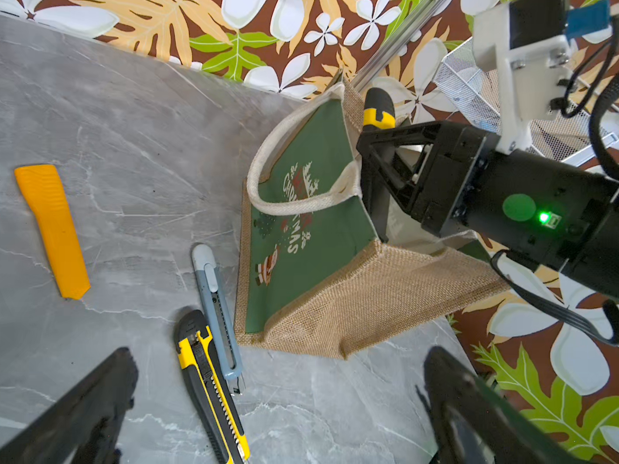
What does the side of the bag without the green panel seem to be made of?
It seems to be made of woven tan burlap or jute.
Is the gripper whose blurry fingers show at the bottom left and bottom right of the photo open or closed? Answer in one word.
Open
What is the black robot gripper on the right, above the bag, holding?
A black tool with a yellow band
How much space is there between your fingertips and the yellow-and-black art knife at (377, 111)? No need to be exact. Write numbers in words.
Twenty-three centimetres
